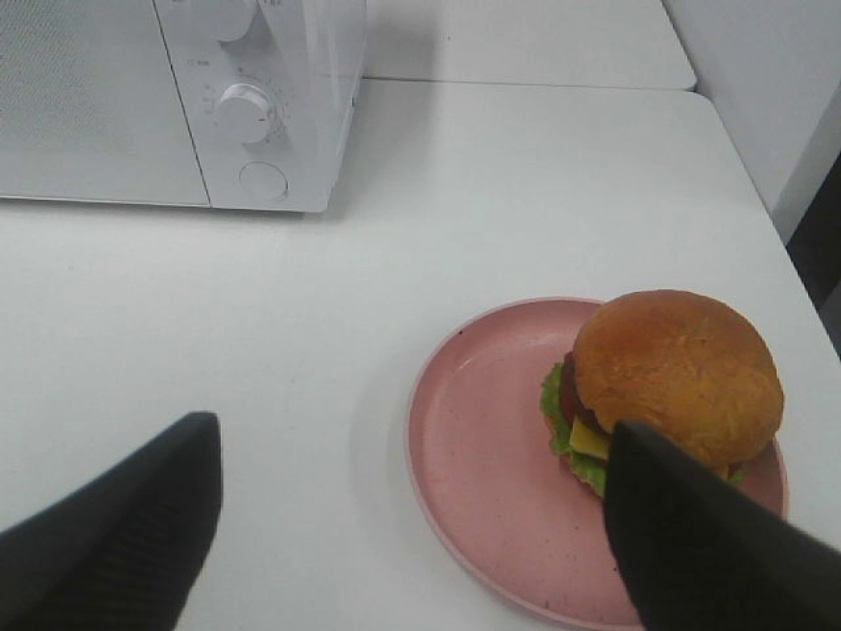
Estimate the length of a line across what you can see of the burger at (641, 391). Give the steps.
Actual span ≈ 12.1 cm
Endpoints: (540, 401), (776, 378)
Span in pixels = √((776 − 540)² + (401 − 378)²) = 237 px
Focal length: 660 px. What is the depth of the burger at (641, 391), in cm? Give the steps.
Distance = focal length × actual span / span in pixels = 660 × 12.1 / 237 = 33.7 cm
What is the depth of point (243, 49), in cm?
41.9
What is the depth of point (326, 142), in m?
0.486
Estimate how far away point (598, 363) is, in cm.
33.4
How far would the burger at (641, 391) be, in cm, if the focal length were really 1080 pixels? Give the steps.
Distance = focal length × actual span / span in pixels = 1080 × 12.1 / 237 = 55.1 cm
